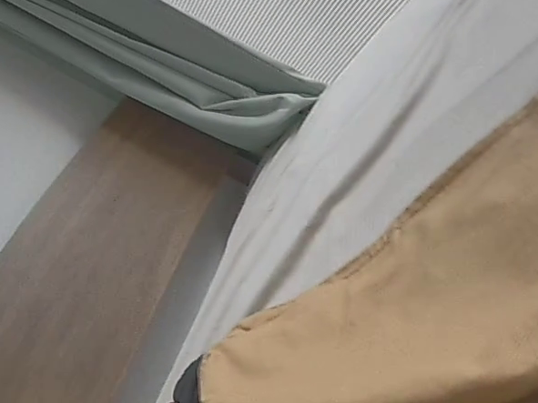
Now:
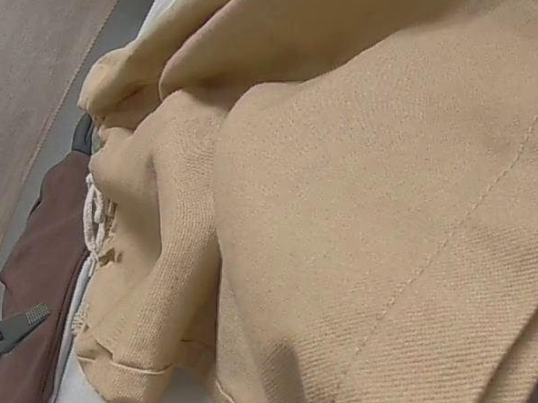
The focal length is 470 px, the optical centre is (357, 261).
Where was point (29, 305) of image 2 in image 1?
out of view
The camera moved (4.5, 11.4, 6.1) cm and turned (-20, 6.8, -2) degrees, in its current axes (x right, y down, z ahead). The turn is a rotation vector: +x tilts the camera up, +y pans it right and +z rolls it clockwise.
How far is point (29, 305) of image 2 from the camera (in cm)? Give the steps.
In image 1: out of view, so can't triangulate
Depth by eye ~ 43.1 cm
